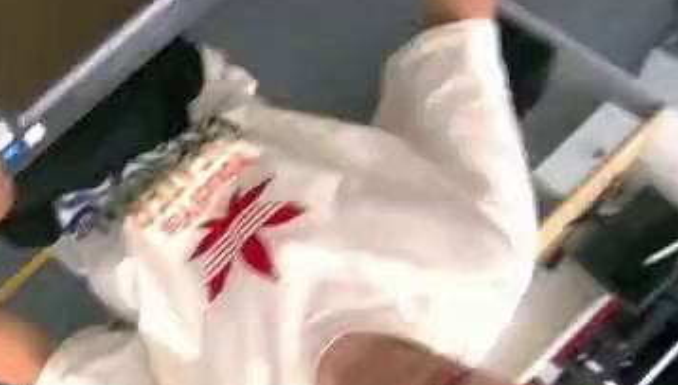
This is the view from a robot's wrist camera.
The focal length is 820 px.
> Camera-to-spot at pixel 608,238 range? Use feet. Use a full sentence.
In this image, the depth of the spot at pixel 608,238 is roughly 10 ft.
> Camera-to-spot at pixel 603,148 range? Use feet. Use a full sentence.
In this image, the depth of the spot at pixel 603,148 is roughly 10 ft.
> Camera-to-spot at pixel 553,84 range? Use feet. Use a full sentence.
In this image, the depth of the spot at pixel 553,84 is roughly 10 ft.
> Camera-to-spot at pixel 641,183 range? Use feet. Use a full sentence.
In this image, the depth of the spot at pixel 641,183 is roughly 10 ft.
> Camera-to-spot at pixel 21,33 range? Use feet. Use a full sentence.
In this image, the depth of the spot at pixel 21,33 is roughly 1 ft.
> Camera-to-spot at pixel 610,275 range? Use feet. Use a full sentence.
In this image, the depth of the spot at pixel 610,275 is roughly 10 ft.
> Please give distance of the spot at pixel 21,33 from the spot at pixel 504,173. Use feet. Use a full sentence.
The spot at pixel 21,33 and the spot at pixel 504,173 are 2 ft apart.
